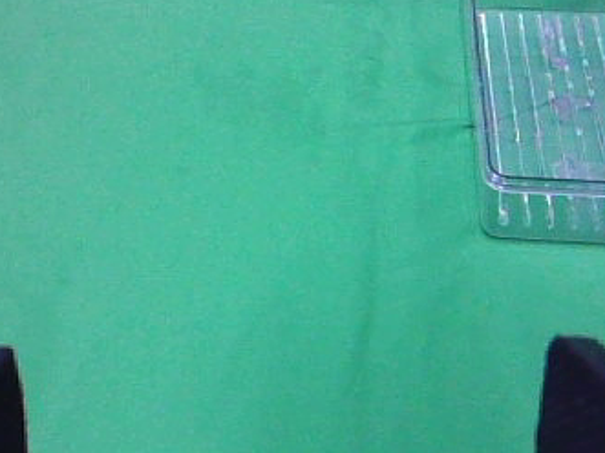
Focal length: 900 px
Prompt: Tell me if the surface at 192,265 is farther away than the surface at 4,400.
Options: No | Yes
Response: Yes

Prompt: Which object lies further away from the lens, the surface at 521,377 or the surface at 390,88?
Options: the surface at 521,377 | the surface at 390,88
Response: the surface at 390,88

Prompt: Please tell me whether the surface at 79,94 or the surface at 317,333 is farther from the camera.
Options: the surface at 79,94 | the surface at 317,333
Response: the surface at 79,94

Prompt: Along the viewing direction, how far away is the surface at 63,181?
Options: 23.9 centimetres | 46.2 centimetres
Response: 46.2 centimetres

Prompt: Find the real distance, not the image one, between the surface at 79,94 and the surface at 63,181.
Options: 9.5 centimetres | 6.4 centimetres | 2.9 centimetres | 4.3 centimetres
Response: 6.4 centimetres

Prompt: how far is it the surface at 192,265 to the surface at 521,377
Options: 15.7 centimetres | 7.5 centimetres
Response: 15.7 centimetres

